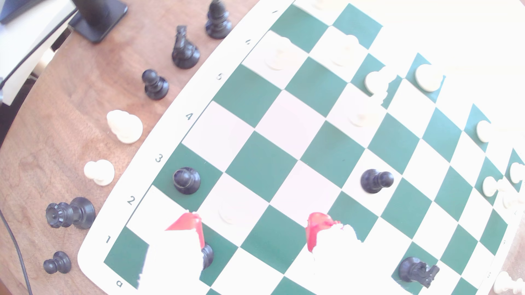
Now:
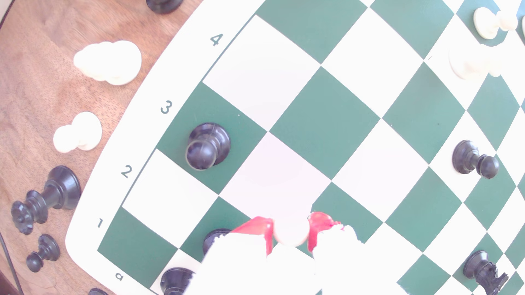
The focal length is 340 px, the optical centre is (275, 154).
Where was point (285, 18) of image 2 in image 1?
[231, 100]
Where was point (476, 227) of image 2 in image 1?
[399, 236]
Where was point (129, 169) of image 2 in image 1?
[132, 198]
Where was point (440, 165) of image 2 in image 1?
[352, 189]
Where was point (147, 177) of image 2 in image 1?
[145, 205]
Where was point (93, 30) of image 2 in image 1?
[109, 107]
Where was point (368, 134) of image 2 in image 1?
[290, 171]
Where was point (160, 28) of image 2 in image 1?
[154, 109]
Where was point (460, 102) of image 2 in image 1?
[359, 143]
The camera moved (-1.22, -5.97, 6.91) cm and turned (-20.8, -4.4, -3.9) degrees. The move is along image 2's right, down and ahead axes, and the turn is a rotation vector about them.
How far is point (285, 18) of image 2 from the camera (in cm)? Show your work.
Same point in image 1: (231, 100)
Lens distortion: too large to triangulate
Estimated depth ≈ 13.3 cm
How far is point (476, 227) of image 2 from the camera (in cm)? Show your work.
Same point in image 1: (399, 236)
Lens distortion: too large to triangulate
Estimated depth ≈ 16.3 cm
